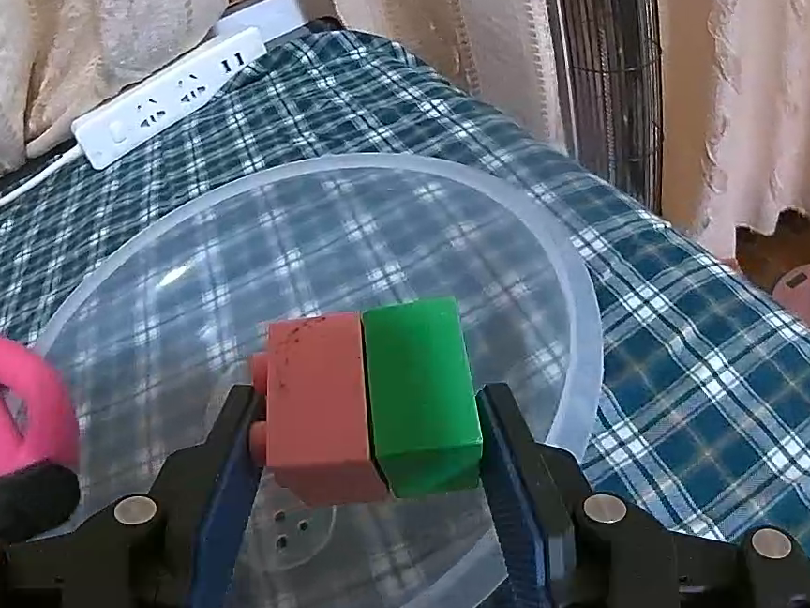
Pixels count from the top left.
Q1. Let's figure out how wide the green block is.
A1. 1.9 centimetres.

Q2. What length does the green block have?
A2. 3.8 centimetres.

Q3. Which is more close to camera, the green block or the power strip?
A3. The green block.

